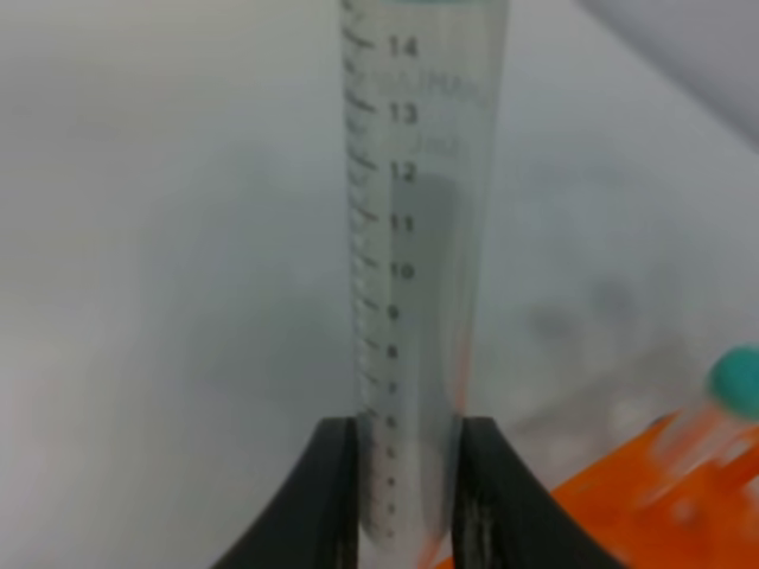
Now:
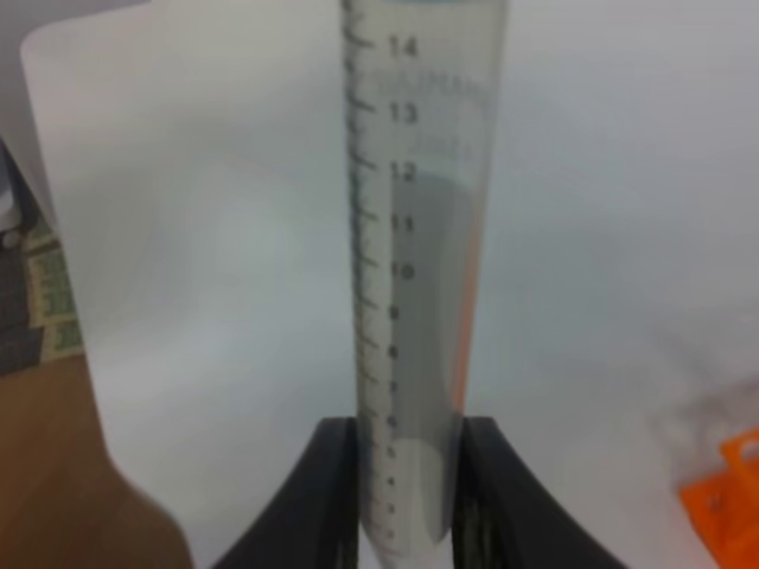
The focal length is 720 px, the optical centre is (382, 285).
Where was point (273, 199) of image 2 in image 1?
out of view
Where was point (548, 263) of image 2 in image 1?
[213, 312]
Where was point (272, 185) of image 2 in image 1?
out of view
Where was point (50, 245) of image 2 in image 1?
out of view
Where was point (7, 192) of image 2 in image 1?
out of view
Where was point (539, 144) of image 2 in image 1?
[215, 144]
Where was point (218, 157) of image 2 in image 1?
out of view
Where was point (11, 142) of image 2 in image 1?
out of view
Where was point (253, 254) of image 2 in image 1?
out of view
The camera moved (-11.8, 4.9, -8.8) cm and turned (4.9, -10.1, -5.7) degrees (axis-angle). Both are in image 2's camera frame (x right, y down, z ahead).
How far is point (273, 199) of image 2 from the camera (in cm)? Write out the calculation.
In image 1: out of view, so can't triangulate
Depth by eye ~ 44.8 cm
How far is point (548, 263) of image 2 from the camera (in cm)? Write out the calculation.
In image 1: (213, 312)
Lens distortion: small
Without the rotation = (213, 312) rotated by (-4.9, 10.1, 5.7) degrees = (337, 362)
Parallax in x = 337 - 548 = -211 px
Pixels from centre = 337 - 382 = -45 px
Depth = (focal length * move right - pixels from centre * move ahead) / parallax = (720 * (-11.8) - (-45) * (-8.8)) / (-211) = (-8496 - 396) / (-211) = -8892 / (-211) = 42.1 cm
